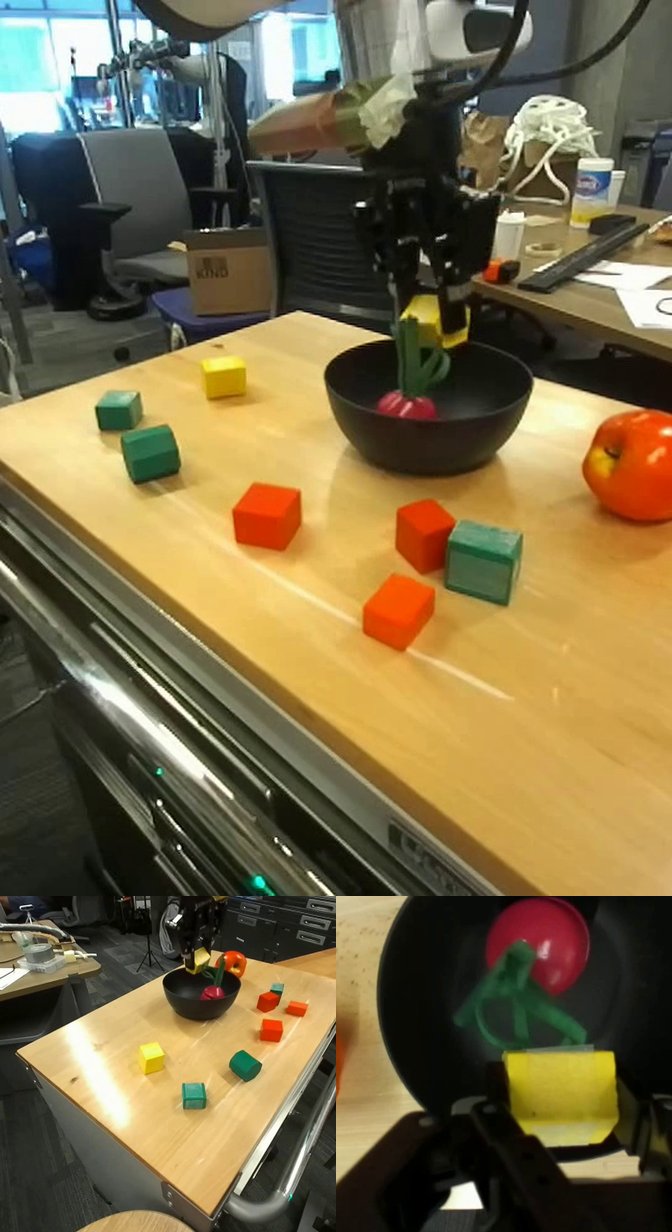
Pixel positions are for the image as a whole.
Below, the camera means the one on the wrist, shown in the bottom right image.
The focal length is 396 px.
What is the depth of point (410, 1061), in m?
0.228
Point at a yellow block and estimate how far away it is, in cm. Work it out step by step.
Location: (564, 1095)
Endpoints: (509, 1101), (618, 1095)
Size in pixels = sqrt((618 - 509)**2 + (1101 - 1095)**2) = 109 px
Actual size ~ 4.1 cm
Distance = focal length * actual size / size in pixels = 396 * 4.1 / 109 = 14.9 cm
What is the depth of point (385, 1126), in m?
0.329
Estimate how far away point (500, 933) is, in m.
0.197
